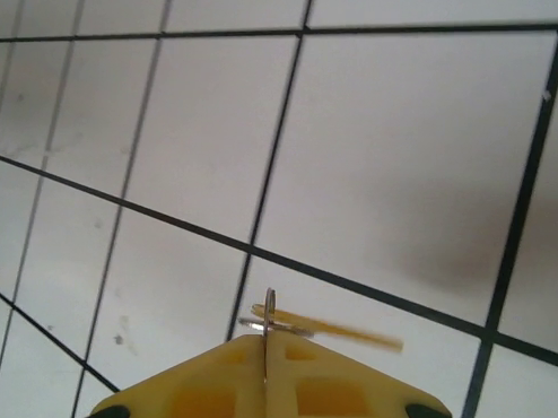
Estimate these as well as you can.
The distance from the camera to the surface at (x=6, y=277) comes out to 329 mm.
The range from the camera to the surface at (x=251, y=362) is 78 mm.
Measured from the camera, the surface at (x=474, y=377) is 147 mm away.
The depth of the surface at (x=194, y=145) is 228 mm.
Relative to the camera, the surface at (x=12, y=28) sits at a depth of 369 mm.
